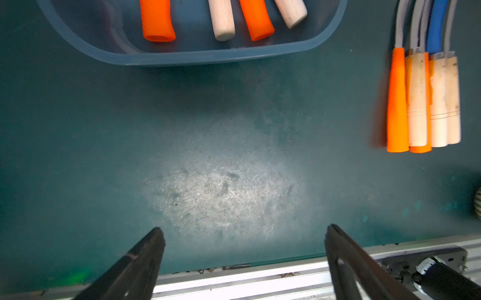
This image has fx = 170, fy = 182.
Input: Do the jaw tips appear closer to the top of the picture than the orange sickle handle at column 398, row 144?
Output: no
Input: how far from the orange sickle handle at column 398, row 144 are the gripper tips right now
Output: approx. 29.6 cm
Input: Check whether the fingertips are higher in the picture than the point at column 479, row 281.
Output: yes
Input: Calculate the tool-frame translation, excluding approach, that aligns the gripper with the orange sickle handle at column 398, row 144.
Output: right: 24.3 cm, down: 2.4 cm
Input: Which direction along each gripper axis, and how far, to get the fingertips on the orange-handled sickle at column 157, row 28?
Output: left: 8.3 cm, up: 11.1 cm, forward: 14.2 cm
